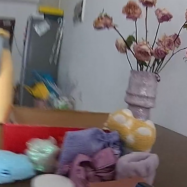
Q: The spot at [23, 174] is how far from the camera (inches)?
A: 12.1 inches
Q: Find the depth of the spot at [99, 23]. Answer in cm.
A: 71.9 centimeters
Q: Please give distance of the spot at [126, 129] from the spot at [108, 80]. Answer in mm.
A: 1353 millimeters
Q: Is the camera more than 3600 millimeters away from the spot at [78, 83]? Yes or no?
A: no
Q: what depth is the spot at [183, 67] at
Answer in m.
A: 0.960 meters
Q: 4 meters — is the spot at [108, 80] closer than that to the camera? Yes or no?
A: yes
